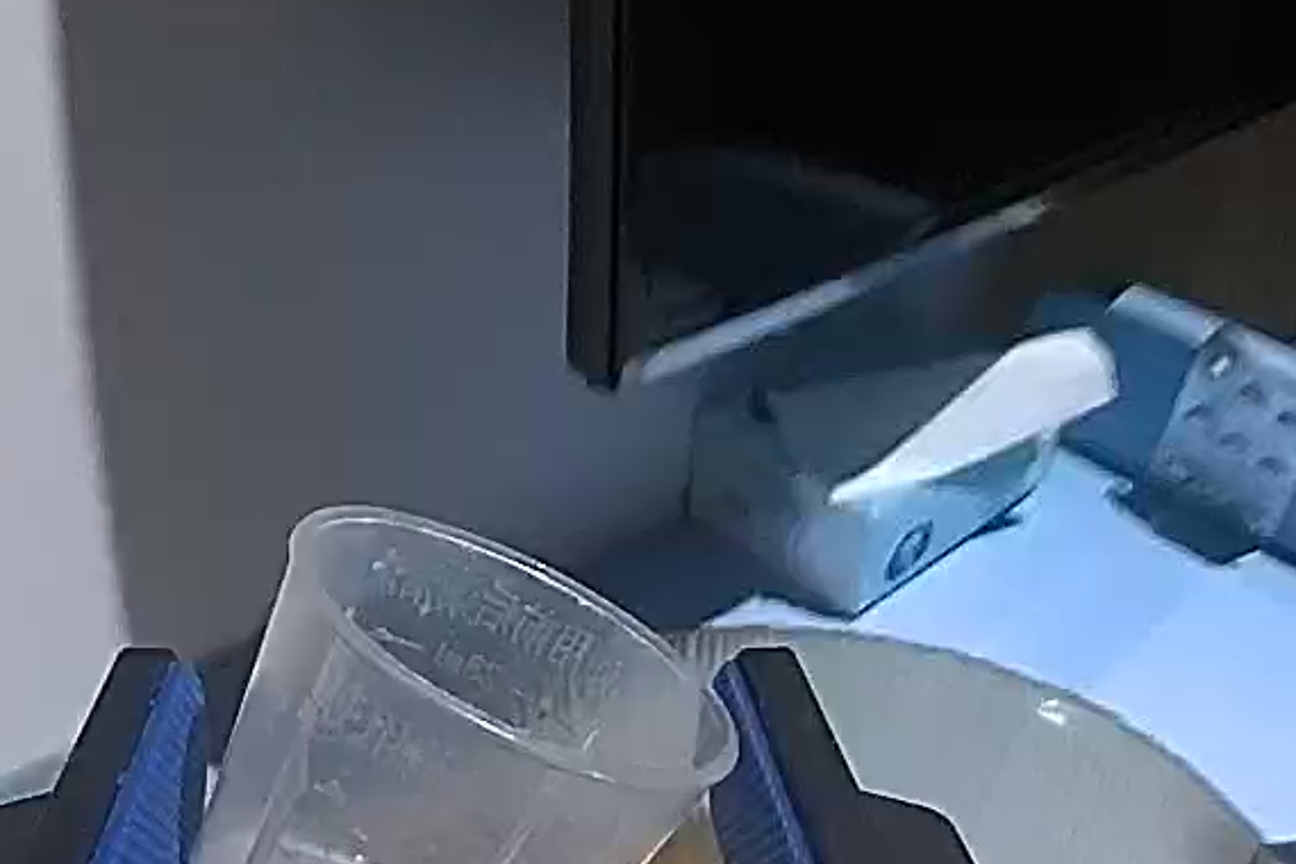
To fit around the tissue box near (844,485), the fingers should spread seven centimetres.
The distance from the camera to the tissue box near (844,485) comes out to forty-six centimetres.
